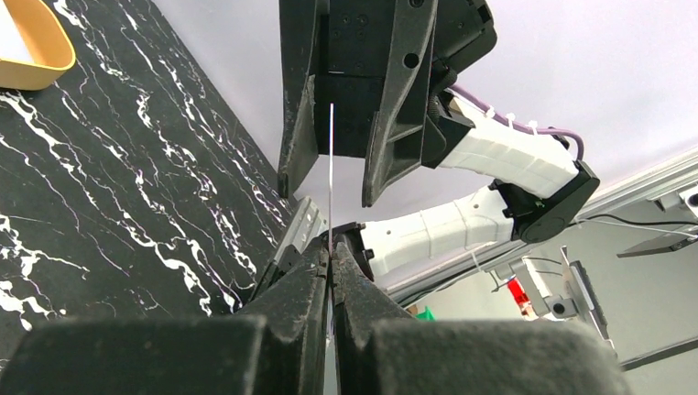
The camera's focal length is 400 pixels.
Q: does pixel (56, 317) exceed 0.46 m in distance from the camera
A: No
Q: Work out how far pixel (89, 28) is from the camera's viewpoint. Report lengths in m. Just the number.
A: 0.488
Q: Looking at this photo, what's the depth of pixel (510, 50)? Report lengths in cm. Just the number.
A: 68.8
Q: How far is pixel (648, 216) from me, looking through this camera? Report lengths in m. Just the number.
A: 0.770
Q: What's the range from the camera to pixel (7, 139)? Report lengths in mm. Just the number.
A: 323
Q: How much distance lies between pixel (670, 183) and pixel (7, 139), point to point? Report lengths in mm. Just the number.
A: 972
